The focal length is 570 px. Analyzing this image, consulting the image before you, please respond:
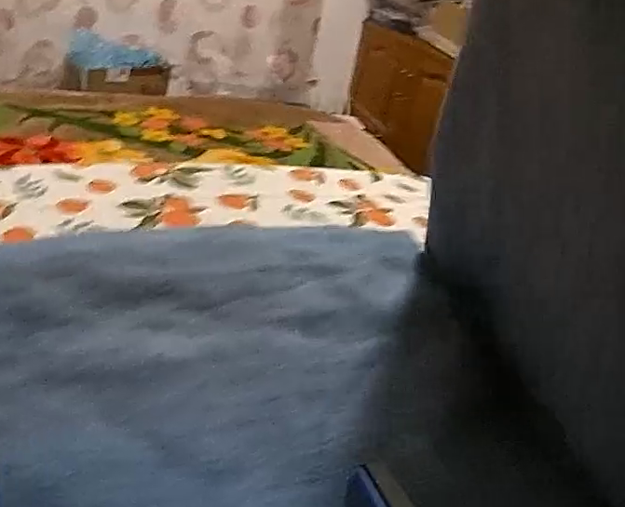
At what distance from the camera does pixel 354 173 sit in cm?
49.5

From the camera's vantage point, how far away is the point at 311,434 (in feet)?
0.663

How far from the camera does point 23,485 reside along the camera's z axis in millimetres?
152

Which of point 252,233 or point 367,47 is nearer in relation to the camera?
point 252,233

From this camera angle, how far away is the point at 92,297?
0.200 m

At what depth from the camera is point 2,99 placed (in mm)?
1158

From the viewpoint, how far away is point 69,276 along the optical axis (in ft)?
0.643

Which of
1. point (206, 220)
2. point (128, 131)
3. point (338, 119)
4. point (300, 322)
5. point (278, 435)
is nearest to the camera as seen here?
point (278, 435)

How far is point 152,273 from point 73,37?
185.2 cm

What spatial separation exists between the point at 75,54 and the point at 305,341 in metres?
1.794

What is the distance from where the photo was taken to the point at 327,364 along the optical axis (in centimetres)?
22.6

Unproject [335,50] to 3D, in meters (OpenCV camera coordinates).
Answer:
(0.124, -0.808, 2.208)

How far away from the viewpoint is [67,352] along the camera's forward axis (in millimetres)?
188

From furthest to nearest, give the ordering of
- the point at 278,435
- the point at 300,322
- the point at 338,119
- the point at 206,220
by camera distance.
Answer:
1. the point at 338,119
2. the point at 206,220
3. the point at 300,322
4. the point at 278,435

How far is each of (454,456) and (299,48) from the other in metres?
2.103

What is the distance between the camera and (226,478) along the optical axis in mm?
180

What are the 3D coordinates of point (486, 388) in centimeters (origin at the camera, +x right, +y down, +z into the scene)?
(7.7, 5.5, 23.5)

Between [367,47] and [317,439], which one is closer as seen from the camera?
[317,439]

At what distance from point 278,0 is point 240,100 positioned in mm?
698

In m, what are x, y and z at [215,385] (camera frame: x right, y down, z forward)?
(-0.035, 0.048, 0.205)

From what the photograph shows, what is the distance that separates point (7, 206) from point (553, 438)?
1.074ft

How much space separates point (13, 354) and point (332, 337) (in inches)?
4.91

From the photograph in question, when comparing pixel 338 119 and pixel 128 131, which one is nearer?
pixel 128 131
